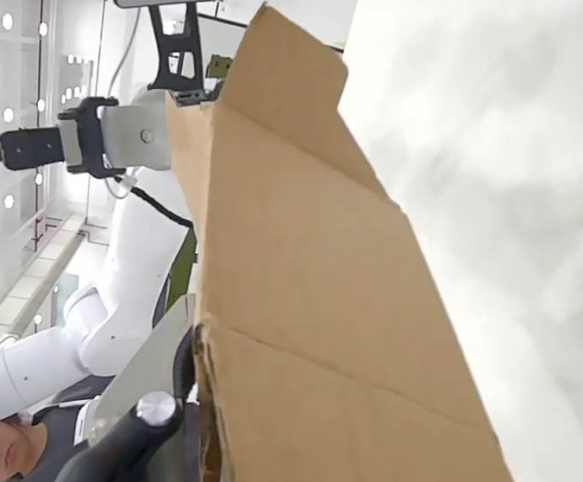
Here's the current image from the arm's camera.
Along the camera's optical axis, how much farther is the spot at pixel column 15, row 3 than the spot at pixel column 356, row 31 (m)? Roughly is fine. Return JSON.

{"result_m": 5.1}

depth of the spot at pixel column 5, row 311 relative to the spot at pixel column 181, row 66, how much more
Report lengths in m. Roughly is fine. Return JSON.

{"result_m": 5.2}

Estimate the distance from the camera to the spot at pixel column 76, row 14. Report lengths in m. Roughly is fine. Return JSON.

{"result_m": 6.3}

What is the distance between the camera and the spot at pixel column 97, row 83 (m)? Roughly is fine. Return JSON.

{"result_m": 6.6}

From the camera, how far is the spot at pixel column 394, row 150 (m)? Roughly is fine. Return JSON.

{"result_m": 0.5}

